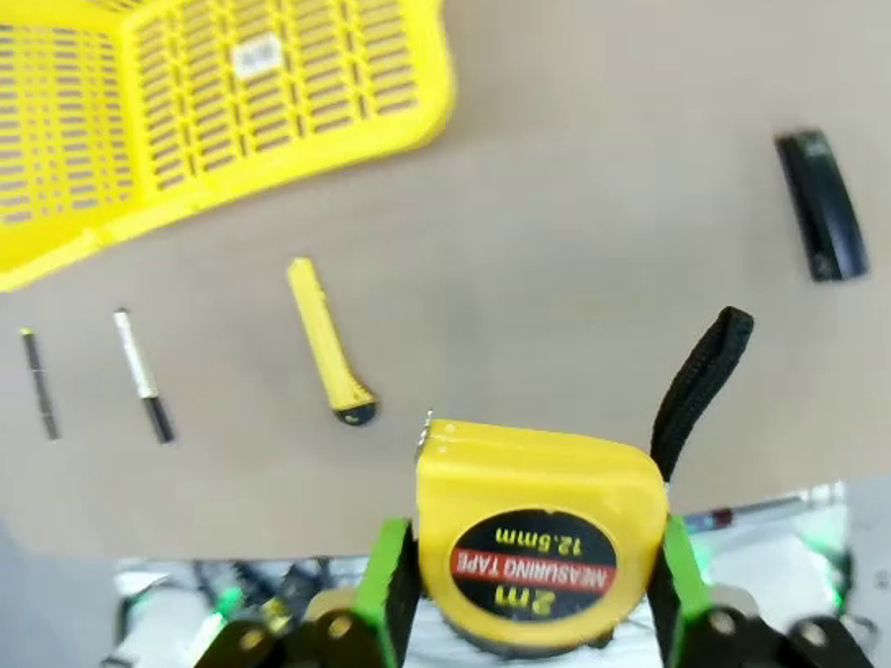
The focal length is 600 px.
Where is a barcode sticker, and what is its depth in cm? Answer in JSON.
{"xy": [256, 58], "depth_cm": 39.1}
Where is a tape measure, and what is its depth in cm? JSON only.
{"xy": [541, 524], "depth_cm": 11.7}
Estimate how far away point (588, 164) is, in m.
0.425
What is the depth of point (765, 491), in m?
0.484
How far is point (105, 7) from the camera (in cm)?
33.4
